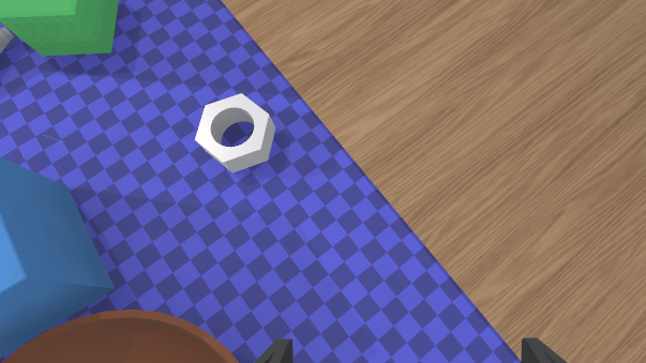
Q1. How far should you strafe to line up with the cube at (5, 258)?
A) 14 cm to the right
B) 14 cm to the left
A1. B

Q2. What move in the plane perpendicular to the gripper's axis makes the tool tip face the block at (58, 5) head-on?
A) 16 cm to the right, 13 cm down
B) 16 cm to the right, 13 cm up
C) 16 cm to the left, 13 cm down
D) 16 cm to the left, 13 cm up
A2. D

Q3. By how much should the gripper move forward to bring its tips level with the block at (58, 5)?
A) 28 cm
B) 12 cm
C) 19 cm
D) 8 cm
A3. D

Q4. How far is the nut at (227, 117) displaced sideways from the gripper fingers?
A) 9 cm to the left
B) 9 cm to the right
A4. A

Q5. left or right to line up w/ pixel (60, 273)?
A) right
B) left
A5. B

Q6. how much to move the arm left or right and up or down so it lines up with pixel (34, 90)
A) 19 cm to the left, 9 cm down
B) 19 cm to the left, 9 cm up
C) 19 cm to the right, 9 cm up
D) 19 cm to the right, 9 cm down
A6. B

